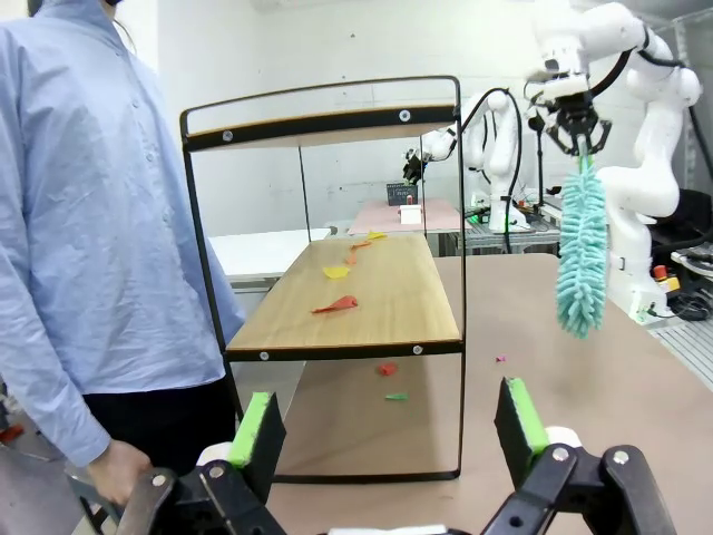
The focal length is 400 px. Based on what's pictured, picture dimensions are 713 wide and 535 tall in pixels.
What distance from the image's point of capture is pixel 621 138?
3.205 metres

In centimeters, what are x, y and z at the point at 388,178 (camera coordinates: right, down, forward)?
(28.4, -85.0, 354.8)

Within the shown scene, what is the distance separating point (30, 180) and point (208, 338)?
0.331 meters

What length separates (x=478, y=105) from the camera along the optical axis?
1.827 m

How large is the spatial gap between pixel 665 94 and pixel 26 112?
116.6cm

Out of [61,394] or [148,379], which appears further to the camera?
[148,379]

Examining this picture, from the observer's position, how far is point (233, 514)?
3.18 inches

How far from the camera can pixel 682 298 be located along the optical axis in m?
0.938

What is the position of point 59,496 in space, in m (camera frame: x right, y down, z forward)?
(-1.340, 1.005, 1.256)

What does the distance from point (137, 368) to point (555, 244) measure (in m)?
2.012

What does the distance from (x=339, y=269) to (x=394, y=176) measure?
316.3cm

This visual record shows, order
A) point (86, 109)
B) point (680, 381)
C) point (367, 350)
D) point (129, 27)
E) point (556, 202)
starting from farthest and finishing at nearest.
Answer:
point (556, 202)
point (129, 27)
point (680, 381)
point (86, 109)
point (367, 350)

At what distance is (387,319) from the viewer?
1.192 ft

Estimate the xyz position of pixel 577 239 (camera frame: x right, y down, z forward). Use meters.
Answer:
(0.292, -0.046, 0.477)

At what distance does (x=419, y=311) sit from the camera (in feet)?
1.217

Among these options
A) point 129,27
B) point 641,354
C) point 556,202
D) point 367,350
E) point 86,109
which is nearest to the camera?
point 367,350

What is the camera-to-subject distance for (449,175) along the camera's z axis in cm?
337.9

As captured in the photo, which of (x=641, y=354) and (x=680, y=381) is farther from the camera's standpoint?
(x=641, y=354)

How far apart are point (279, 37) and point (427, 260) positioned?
3488 mm

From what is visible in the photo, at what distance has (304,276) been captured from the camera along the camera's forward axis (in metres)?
0.508

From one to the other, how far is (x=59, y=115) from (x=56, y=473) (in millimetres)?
1934

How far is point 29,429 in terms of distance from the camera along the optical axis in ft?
5.444

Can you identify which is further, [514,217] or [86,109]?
[514,217]
